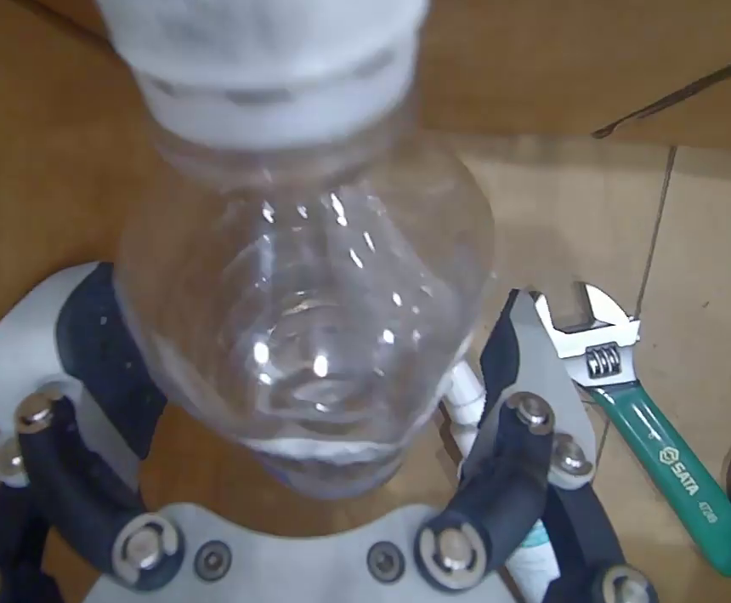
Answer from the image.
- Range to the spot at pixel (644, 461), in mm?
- 191 millimeters
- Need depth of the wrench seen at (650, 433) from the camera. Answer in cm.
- 18.8 centimeters
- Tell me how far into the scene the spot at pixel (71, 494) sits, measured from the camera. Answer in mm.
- 64 millimeters
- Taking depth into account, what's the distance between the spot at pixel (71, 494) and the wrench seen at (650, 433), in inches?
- 8.3 inches
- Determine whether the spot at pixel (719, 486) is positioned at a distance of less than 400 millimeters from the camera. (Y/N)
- Y
